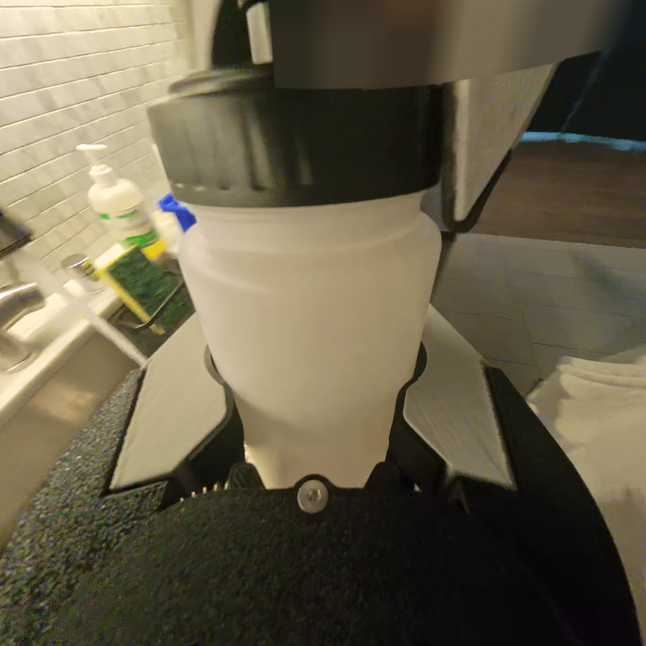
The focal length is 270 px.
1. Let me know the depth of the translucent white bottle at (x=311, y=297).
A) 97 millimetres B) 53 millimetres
B
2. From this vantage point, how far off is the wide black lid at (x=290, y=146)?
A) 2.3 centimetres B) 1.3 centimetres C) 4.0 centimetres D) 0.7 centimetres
C
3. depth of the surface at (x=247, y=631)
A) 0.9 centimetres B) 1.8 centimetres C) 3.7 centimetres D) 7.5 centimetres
C
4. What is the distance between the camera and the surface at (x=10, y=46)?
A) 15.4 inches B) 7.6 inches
A
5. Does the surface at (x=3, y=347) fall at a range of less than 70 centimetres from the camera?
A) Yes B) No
A
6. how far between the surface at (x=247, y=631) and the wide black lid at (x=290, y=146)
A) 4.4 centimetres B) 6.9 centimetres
B
